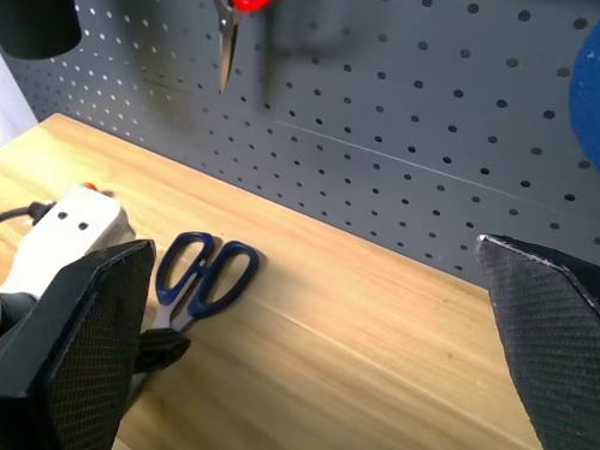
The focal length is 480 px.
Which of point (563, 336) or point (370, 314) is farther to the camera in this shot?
point (370, 314)

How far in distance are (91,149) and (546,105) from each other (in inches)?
18.24

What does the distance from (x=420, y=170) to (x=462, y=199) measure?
0.038 metres

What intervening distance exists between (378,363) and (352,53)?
0.701 feet

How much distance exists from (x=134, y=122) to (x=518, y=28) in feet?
1.416

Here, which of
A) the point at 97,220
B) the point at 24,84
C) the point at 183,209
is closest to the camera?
the point at 97,220

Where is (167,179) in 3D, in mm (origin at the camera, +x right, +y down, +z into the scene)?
(-137, -47, 484)

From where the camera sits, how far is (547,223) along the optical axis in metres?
0.333

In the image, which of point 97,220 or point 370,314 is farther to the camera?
point 370,314

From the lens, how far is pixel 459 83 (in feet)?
0.955

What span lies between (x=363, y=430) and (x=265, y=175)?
10.18 inches

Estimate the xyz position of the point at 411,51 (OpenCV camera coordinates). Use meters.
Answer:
(0.068, -0.106, 0.292)

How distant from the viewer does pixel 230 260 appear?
41.5cm

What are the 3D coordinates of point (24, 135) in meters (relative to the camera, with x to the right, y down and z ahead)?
(-0.348, -0.113, 0.574)

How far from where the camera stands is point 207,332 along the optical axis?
368 millimetres

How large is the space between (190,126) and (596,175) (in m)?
0.360

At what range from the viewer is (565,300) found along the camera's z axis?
7.6 cm

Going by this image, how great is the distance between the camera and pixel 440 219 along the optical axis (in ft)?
1.260

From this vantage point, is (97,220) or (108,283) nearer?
(108,283)

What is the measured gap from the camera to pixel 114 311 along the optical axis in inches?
3.05

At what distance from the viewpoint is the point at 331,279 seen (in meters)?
0.387

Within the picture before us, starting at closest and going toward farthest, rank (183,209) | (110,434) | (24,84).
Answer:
(110,434), (183,209), (24,84)

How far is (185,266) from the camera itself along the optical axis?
1.358ft
